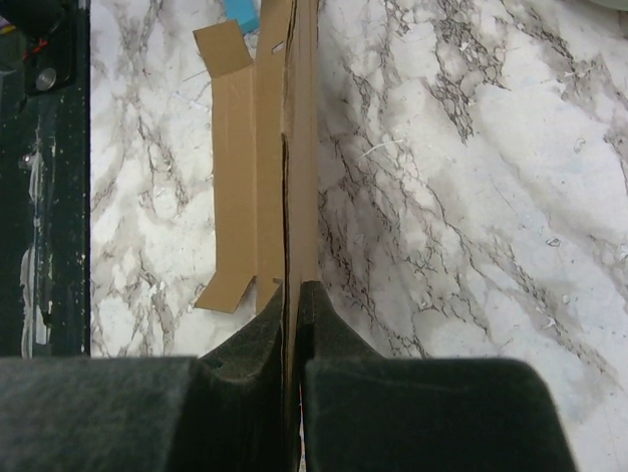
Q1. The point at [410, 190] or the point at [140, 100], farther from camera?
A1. the point at [140, 100]

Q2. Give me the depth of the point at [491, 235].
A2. 30.0cm

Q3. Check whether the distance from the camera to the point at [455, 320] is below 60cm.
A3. yes

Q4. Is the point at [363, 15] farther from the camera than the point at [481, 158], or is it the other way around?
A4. the point at [363, 15]

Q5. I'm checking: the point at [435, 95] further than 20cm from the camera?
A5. yes

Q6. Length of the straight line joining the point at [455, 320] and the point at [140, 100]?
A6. 39.1cm

